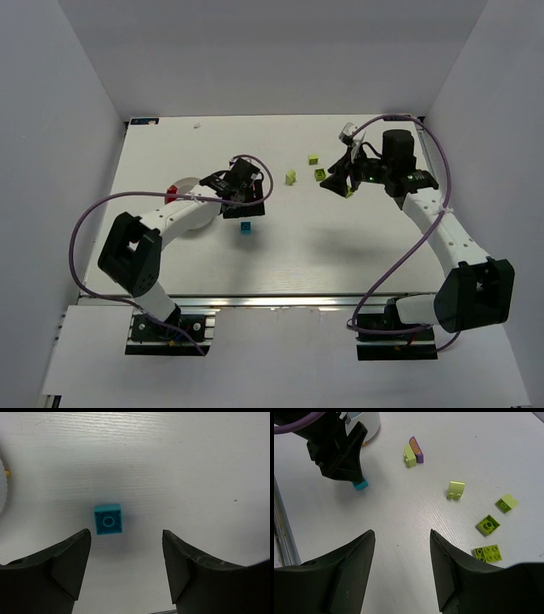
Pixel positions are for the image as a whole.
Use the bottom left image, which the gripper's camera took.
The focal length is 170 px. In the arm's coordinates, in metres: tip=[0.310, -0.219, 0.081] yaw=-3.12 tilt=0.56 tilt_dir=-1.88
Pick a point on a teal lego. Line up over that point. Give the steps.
Teal lego: at (108, 519)
Where the gripper would land: (119, 513)
Gap right in the picture: about -0.012 m
Gap up in the picture: about -0.009 m
Picture right, in the arm's axes = (cos(yaw), sin(yaw)) = (cos(-3.12), sin(-3.12)) = (-1.000, -0.022)
Picture up, in the arm's axes = (-sin(yaw), cos(yaw)) = (0.022, -1.000)
Move = gap right * picture right + gap up * picture up = -0.012 * (-1.000, -0.022) + (-0.009) * (0.022, -1.000) = (0.012, 0.009) m
Goal = tip + move = (0.310, -0.219) + (0.012, 0.009) = (0.322, -0.210) m
Length of the move = sqrt(0.012^2 + 0.009^2) = 0.015 m
Lined up before moving (within 0.02 m)? 0.015 < 0.02, so yes
